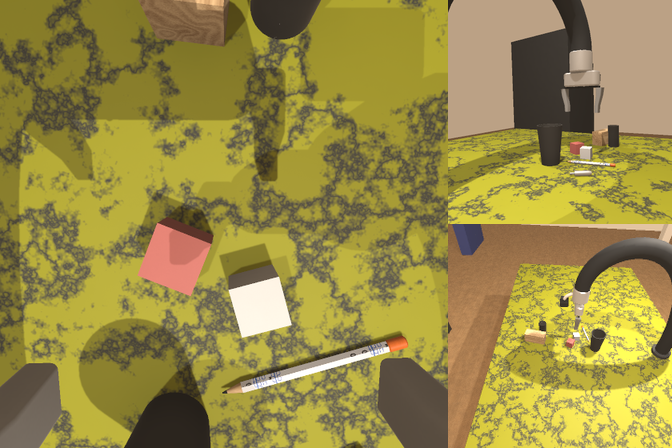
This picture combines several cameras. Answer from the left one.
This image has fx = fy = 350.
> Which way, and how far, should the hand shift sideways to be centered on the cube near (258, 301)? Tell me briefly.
Roughly 2.3cm to the right for the cube near (258, 301).
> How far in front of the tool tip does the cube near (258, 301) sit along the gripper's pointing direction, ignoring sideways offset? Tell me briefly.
10.2cm along the approach axis.
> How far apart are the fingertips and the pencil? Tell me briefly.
Around 15.5cm to the pencil.
